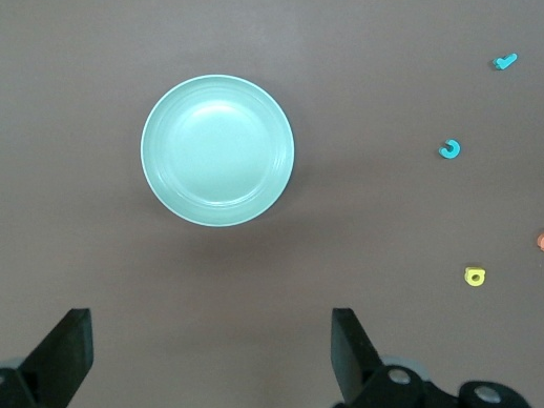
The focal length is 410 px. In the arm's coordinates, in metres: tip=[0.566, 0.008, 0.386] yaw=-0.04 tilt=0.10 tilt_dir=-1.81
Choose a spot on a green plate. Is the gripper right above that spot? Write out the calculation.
Green plate: pixel (216, 151)
Spot straight below the gripper: (236, 156)
Error right in the picture ≈ -0.026 m
Error up in the picture ≈ 0.007 m
Picture right, in the arm's axes = (cos(yaw), sin(yaw)) = (cos(-0.04), sin(-0.04)) = (0.999, -0.040)
Picture up, in the arm's axes = (-sin(yaw), cos(yaw)) = (0.040, 0.999)
Move = error right × picture right + error up × picture up = -0.026 × (0.999, -0.040) + 0.007 × (0.040, 0.999) = (-0.026, 0.008) m
New position = tip + move = (0.566, 0.008) + (-0.026, 0.008) = (0.540, 0.016) m
Distance to move = √((-0.026)² + 0.008²) = 0.027 m
Lined up (within 0.02 m)? 0.027 ≥ 0.02, so no
